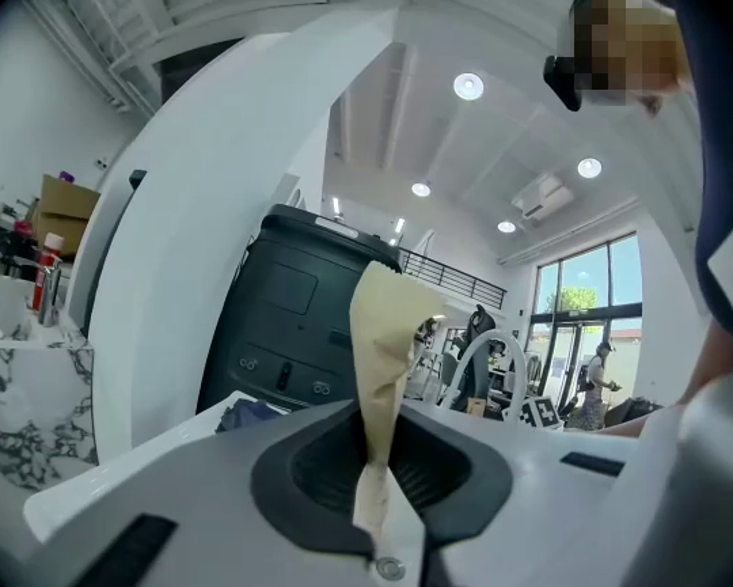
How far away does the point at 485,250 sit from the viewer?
5936 millimetres

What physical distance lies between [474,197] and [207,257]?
258.29 inches

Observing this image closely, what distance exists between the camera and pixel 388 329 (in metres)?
0.073

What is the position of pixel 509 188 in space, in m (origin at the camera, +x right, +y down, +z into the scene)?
(3.708, -2.796, 4.384)

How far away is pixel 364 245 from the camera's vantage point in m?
0.578

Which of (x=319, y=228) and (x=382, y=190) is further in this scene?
(x=382, y=190)

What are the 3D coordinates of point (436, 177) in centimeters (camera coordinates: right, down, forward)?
(197.8, -335.3, 529.4)

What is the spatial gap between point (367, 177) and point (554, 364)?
7250 mm

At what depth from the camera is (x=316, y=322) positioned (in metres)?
0.580

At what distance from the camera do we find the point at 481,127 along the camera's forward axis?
3463 mm

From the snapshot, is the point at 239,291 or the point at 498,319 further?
the point at 498,319

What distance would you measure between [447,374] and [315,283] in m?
1.548

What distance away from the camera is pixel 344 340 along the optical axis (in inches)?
23.30

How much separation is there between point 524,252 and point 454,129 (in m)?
3.823

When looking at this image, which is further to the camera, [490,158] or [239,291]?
[490,158]

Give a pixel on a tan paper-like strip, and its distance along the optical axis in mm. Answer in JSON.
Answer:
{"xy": [384, 349], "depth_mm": 74}

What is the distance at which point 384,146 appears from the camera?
5052 mm

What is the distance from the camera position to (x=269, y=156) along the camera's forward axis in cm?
46.3
